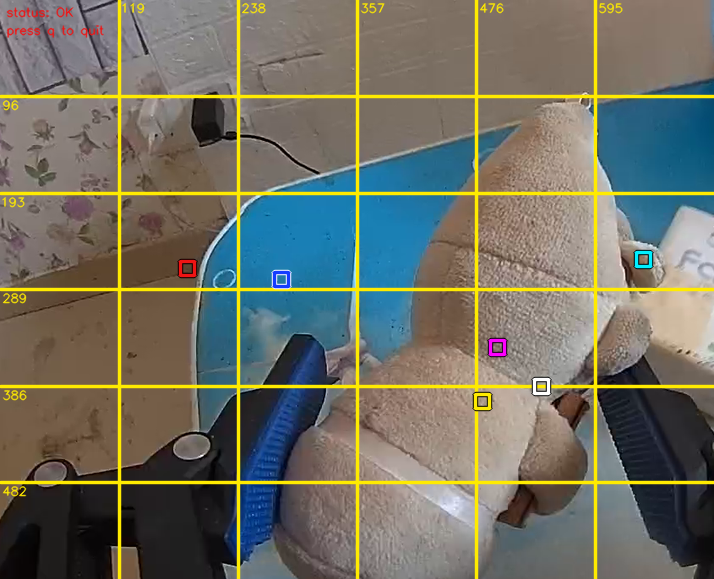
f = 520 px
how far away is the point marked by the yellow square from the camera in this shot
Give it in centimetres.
9.0 cm, roughly.

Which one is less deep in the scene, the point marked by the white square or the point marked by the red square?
The point marked by the white square is in front.

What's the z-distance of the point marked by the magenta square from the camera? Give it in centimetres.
That's 9.4 cm.

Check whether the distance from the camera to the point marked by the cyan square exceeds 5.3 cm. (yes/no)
yes

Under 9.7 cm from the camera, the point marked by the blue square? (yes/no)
no

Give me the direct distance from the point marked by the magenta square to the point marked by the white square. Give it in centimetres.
Somewhere around 1.2 cm.

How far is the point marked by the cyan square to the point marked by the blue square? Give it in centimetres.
14.0 cm or so.

